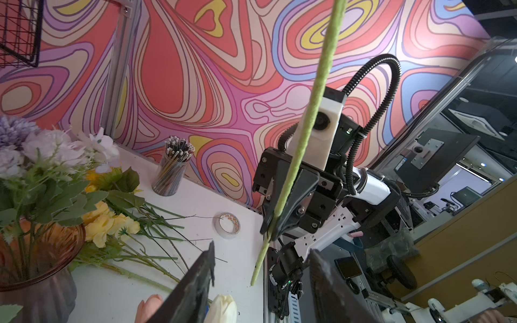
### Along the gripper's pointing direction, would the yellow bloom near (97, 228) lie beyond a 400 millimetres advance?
Nope.

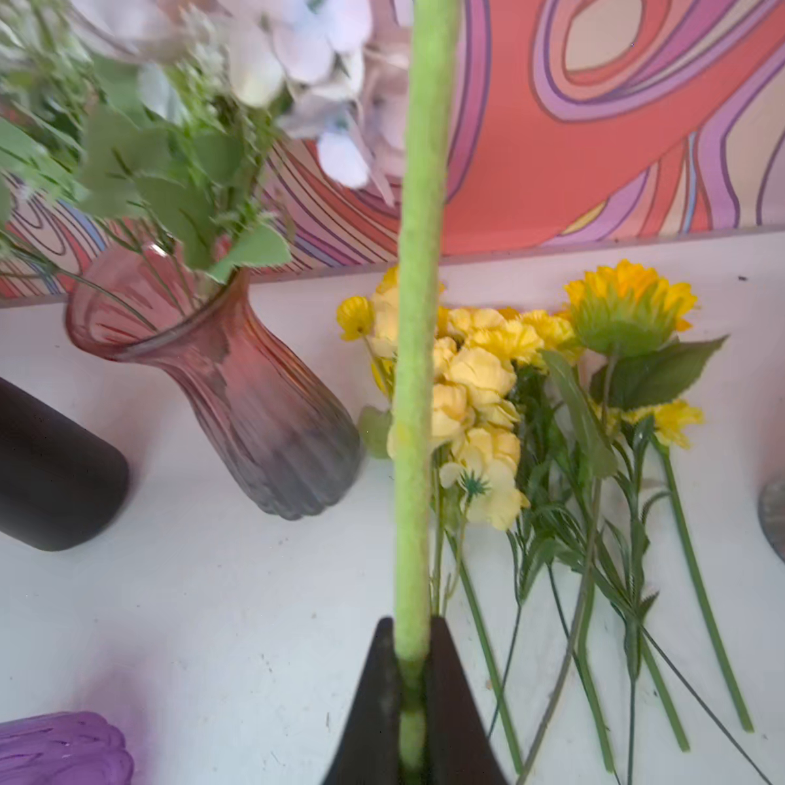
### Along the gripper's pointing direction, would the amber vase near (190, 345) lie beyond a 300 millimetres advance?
Nope.

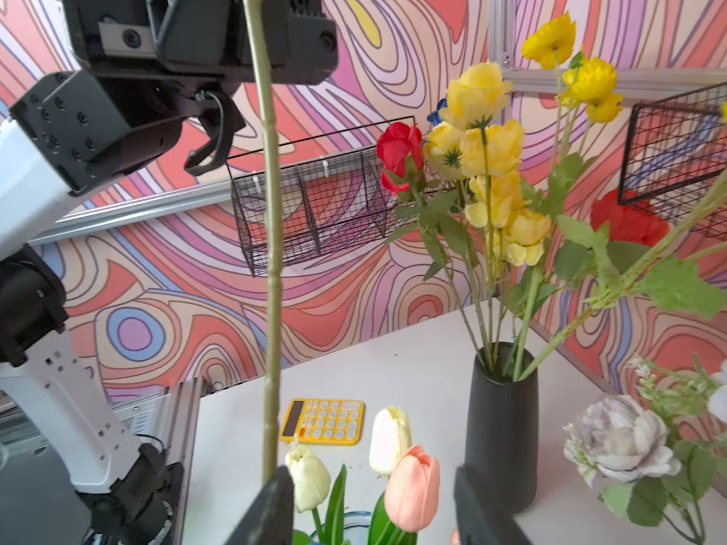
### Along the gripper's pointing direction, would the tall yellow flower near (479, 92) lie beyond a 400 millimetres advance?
Nope.

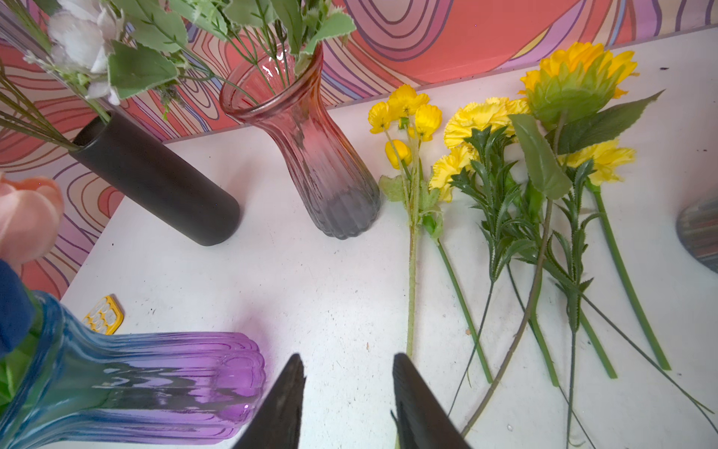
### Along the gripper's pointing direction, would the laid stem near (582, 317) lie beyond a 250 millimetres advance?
Nope.

